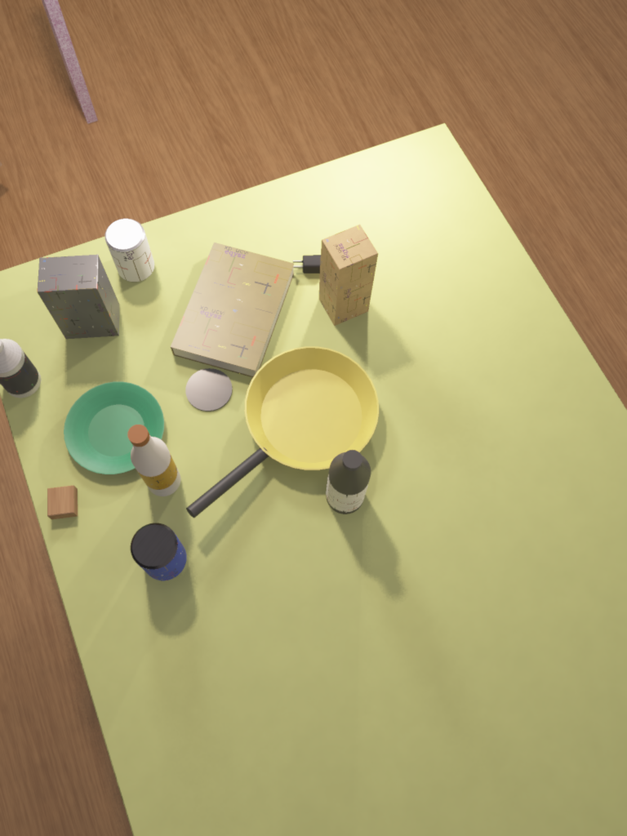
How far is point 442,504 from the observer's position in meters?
1.31

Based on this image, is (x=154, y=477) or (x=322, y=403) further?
(x=322, y=403)

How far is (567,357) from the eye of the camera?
4.673ft

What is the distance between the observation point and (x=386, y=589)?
125.4 centimetres

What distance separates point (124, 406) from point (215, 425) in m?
0.17

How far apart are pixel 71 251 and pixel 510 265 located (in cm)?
88.4

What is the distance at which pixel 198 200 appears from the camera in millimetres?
2488

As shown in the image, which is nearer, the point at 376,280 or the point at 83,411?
the point at 83,411

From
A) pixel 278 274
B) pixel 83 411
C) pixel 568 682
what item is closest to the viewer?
pixel 568 682

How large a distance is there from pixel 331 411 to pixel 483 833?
722 millimetres

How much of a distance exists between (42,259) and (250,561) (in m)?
0.63

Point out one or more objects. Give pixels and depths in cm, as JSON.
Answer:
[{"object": "bottle", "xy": [348, 482], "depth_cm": 115.7}, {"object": "coaster", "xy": [208, 389], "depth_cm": 138.0}]

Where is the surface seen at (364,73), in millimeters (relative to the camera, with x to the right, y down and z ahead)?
(186, -1260, 2715)

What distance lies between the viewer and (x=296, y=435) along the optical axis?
135.0 cm

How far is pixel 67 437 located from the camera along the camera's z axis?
1.32m

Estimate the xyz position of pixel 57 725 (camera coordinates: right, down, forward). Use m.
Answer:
(-0.645, 0.775, 1.874)

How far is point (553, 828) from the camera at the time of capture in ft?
3.69

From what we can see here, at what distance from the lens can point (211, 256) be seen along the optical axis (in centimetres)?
145.4
